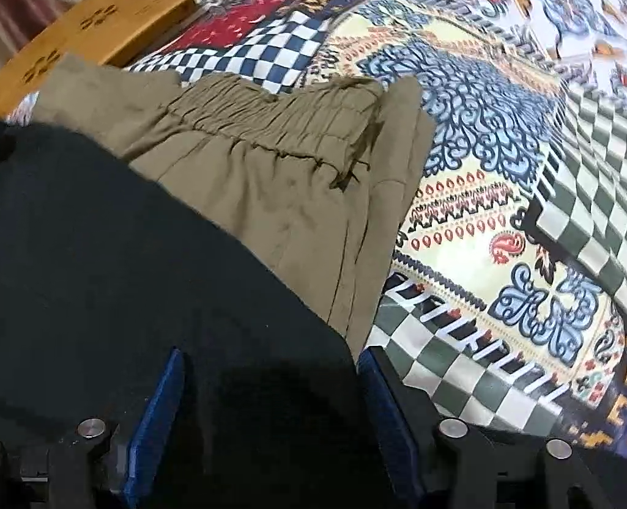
Where along the depth axis is point (488,231), counting from the camera? Tell me briefly. From the lens, point (488,231) is about 15.3 cm away.
Find the depth of point (207,41). Tell me briefly. The image puts point (207,41) at a depth of 30.7 cm.
Distance of point (342,232) from the lens? Tell me briefly. The camera's distance to point (342,232) comes out to 13.5 cm.
What's the depth to point (322,211)? Tell me briefly. The depth of point (322,211) is 13.9 cm.
Give me the direct distance from point (342,232) to point (429,404). Tell me briefly. distance from point (342,232) to point (429,404) is roughly 6.9 cm
From the camera, how far is point (429,404)? Tell me briefly. The range from the camera to point (429,404) is 8.7 cm.
Order point (114,14) and point (501,317) by distance to the camera: which is closest? Answer in a sentence. When point (114,14) and point (501,317) are compared by distance to the camera, the closer is point (501,317).
What's the as-the-crow-flies distance from point (501,317) to point (488,231)? Answer in a sentence. The segment joining point (501,317) and point (488,231) has a length of 3.7 cm.
